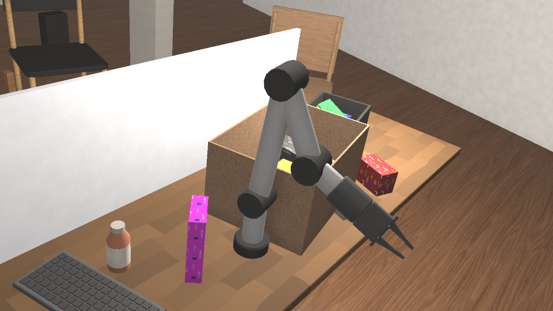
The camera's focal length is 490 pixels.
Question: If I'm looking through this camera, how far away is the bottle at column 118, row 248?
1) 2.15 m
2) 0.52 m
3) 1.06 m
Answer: 3) 1.06 m

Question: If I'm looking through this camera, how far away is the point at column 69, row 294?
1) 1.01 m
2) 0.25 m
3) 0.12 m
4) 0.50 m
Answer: 1) 1.01 m

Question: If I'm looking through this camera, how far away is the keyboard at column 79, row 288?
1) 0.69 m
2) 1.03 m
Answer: 2) 1.03 m

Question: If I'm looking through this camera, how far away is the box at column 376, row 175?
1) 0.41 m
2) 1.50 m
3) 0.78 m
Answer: 2) 1.50 m

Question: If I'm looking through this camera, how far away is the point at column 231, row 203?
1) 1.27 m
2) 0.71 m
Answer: 1) 1.27 m

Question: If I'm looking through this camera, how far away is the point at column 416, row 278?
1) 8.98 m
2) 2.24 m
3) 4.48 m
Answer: 2) 2.24 m

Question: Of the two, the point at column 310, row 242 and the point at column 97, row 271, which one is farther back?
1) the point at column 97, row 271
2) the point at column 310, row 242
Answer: 2) the point at column 310, row 242

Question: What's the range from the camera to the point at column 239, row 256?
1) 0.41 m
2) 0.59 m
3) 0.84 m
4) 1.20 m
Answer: 4) 1.20 m

